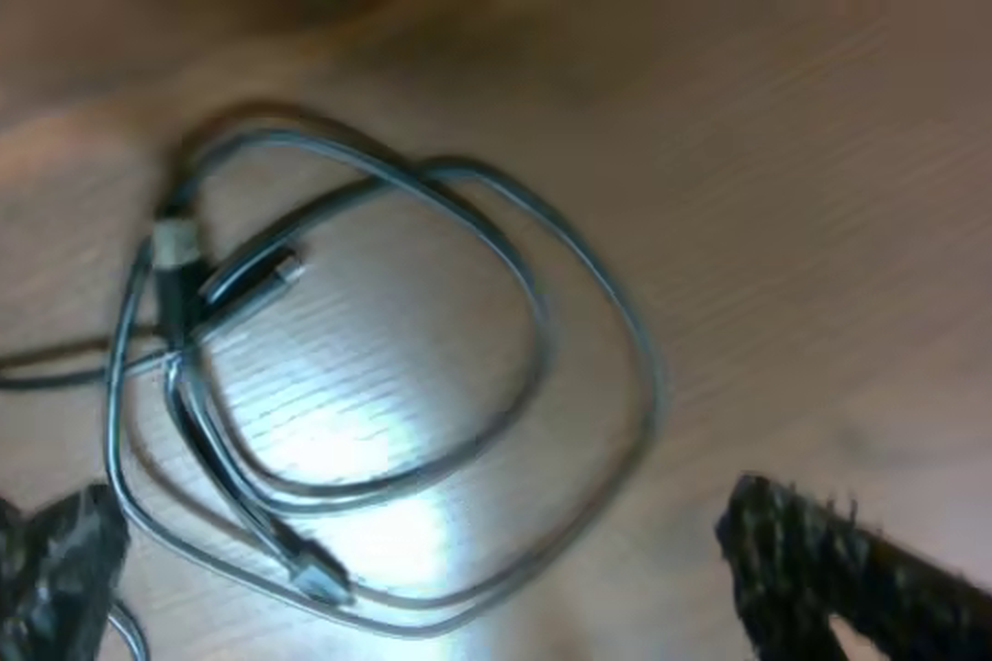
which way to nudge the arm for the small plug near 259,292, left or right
left
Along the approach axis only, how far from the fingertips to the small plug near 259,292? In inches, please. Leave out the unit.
3.7
